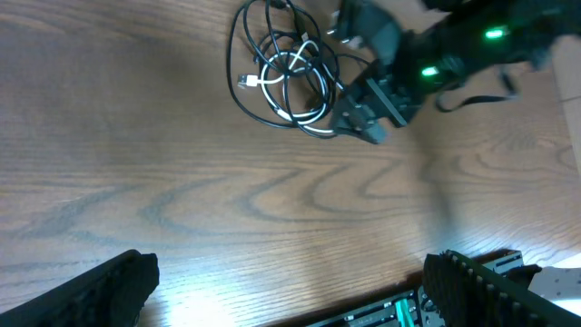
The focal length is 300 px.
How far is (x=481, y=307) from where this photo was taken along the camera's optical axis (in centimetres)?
6.9

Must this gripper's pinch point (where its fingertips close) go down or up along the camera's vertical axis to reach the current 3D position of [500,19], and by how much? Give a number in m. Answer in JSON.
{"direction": "up", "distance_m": 0.137}

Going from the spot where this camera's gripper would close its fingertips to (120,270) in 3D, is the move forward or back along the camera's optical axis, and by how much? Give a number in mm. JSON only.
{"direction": "back", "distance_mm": 19}

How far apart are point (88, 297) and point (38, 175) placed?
33.1 cm

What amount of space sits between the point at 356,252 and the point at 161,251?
0.912 feet

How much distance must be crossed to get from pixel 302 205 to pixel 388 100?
0.202m

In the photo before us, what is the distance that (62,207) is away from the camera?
0.313 meters

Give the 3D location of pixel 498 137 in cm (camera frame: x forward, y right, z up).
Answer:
(65.0, 45.9, 5.8)

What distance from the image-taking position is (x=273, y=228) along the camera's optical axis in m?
0.407

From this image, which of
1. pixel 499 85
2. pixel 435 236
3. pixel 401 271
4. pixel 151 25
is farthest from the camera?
pixel 499 85

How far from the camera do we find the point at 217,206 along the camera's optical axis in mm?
380

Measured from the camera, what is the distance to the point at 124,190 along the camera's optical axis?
1.114 ft

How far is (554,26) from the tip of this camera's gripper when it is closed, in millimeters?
230

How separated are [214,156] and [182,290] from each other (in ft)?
0.548

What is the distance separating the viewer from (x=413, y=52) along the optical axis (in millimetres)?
269

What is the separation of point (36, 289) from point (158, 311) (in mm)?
120

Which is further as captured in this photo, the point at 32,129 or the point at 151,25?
the point at 151,25

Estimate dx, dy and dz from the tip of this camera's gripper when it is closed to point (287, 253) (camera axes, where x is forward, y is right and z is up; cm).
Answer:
(31.5, -0.6, -9.1)

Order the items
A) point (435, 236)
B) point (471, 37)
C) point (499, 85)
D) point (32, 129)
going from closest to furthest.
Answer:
point (471, 37) < point (32, 129) < point (435, 236) < point (499, 85)

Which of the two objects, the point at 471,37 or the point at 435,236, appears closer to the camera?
the point at 471,37

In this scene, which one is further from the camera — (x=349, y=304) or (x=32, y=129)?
(x=349, y=304)

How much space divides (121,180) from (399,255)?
0.427 meters

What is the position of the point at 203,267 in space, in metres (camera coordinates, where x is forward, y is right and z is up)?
(0.363, -0.109, -0.128)

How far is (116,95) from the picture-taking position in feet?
1.150

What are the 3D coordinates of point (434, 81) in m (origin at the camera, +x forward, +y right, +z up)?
(0.269, 0.130, 0.076)

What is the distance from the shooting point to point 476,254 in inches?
22.21

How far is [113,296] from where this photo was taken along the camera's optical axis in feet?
0.237
